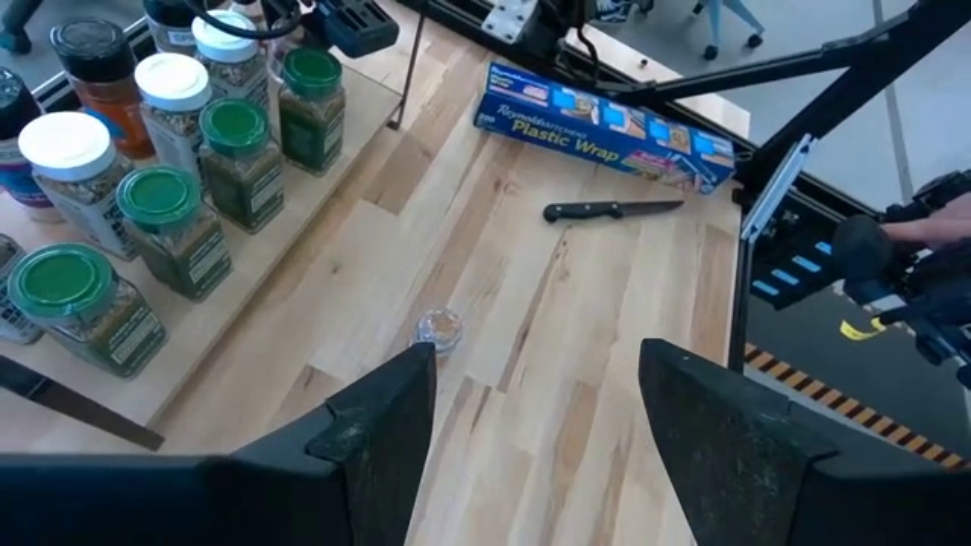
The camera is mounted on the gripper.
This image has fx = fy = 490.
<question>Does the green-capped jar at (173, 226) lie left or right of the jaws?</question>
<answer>left</answer>
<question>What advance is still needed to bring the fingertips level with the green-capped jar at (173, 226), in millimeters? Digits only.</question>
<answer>192</answer>
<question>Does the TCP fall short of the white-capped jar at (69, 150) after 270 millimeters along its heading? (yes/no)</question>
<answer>No</answer>
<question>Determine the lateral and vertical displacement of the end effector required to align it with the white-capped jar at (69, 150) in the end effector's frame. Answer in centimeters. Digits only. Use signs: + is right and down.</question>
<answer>[-26.2, -2.7]</answer>
